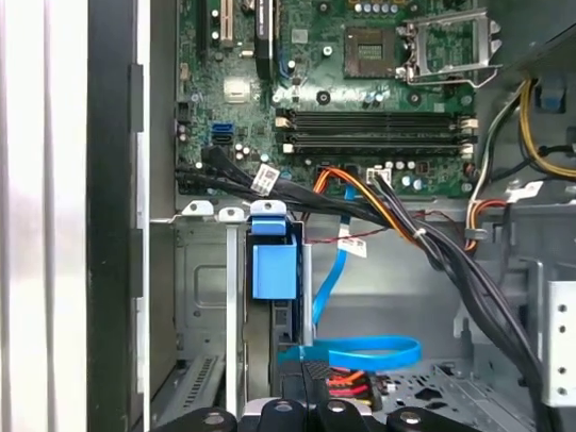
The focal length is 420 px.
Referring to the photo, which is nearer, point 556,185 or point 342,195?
point 342,195

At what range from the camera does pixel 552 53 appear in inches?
11.30

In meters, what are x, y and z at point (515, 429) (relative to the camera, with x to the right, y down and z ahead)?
(0.138, 0.129, 0.256)

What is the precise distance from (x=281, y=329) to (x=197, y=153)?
18.3 centimetres

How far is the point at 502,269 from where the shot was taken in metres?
0.283

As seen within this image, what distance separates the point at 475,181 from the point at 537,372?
16.2 cm

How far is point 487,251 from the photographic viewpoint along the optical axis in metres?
0.313

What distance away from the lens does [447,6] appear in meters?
0.350

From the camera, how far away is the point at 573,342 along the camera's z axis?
204mm

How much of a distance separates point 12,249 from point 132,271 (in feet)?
0.780

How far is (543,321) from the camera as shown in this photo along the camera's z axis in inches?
8.25

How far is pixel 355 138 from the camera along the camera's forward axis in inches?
13.34

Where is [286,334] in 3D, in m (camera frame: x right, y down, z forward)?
(-0.001, 0.059, 0.211)

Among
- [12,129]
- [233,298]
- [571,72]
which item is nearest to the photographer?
[233,298]

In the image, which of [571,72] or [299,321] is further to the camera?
[571,72]

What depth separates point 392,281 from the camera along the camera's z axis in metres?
0.366

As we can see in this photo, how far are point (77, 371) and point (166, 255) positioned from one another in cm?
14.1

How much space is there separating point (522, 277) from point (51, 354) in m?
0.407

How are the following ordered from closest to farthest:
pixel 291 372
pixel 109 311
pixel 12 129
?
1. pixel 291 372
2. pixel 109 311
3. pixel 12 129

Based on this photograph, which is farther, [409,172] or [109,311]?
[409,172]

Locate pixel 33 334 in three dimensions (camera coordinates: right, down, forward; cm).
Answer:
(-22.1, 10.3, 35.7)

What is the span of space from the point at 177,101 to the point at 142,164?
16.4cm

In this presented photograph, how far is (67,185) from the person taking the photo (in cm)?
35.9
